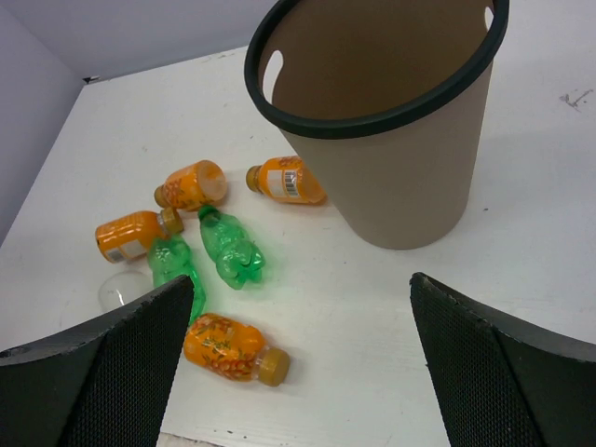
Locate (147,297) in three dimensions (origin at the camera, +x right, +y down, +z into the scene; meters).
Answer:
(-0.050, 0.022, 0.116)

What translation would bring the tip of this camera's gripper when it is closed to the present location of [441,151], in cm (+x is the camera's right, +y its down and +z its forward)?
(10.3, -7.6, 12.3)

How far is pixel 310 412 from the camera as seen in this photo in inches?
15.67

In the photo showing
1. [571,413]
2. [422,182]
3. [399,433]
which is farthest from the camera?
[399,433]

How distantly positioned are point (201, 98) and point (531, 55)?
0.563 m

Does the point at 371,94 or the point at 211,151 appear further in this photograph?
the point at 211,151

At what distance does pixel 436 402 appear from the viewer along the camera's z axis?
1.187ft

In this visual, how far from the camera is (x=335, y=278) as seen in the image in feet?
1.498

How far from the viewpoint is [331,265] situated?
1.530 ft

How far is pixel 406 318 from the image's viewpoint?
40.7 centimetres

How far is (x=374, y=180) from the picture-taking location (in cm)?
29.1

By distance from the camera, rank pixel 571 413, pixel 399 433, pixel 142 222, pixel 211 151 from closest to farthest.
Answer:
pixel 571 413 → pixel 399 433 → pixel 142 222 → pixel 211 151

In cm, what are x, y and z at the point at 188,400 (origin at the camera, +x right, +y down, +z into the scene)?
(-14.5, 21.3, 45.2)

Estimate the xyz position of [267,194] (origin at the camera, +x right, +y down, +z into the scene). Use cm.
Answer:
(-5.3, -4.9, 51.1)

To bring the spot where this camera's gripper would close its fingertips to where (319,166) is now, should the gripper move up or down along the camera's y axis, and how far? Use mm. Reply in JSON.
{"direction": "up", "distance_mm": 69}

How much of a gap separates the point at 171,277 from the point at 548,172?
1.596 ft

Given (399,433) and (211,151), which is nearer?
(399,433)

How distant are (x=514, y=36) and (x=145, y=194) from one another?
64.0cm

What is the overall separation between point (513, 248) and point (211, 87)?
1.999 ft

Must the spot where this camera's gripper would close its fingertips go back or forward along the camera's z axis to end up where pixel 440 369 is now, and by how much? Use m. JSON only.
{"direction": "back", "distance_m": 0.029}

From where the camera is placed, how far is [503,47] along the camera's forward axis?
52.4 centimetres

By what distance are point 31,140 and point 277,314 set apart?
30.82 inches

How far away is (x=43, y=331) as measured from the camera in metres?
0.590

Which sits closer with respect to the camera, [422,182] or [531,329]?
[531,329]

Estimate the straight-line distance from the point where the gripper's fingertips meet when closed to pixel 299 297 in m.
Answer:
0.320

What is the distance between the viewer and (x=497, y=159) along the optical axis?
17.78 inches

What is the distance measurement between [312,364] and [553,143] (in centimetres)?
38.9
